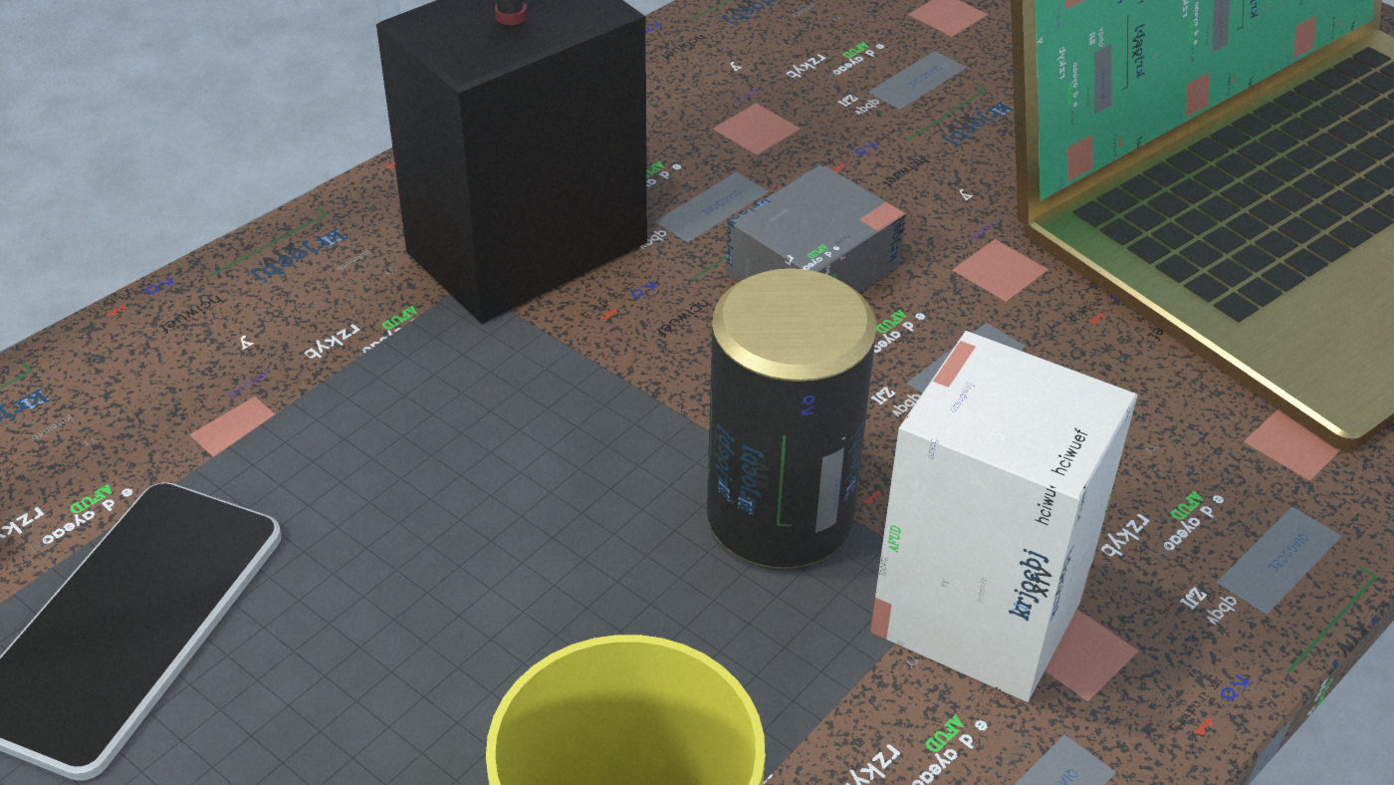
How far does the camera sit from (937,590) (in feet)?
2.24

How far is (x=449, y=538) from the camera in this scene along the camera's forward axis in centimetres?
75.8

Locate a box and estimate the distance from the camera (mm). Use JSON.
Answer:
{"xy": [997, 511], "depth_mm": 638}

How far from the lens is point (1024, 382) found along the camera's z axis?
0.66m

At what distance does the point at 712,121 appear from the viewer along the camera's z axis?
0.99m

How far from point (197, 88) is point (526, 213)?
1365 millimetres

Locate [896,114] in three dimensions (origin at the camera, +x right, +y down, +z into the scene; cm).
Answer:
(11.6, -16.2, 99.6)

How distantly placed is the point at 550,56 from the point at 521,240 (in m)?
0.10

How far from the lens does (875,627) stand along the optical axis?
71.9cm

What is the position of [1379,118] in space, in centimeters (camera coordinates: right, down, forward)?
(39.1, -15.7, 97.8)

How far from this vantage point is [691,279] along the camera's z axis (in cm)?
88.7

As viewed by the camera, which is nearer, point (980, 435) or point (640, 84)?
point (980, 435)

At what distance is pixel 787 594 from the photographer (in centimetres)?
73.8

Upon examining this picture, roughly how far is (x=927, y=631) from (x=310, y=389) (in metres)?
0.32

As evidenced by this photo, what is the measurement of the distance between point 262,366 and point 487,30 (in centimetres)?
19.8

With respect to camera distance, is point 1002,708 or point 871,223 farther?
point 871,223

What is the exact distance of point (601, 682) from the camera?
0.60 m
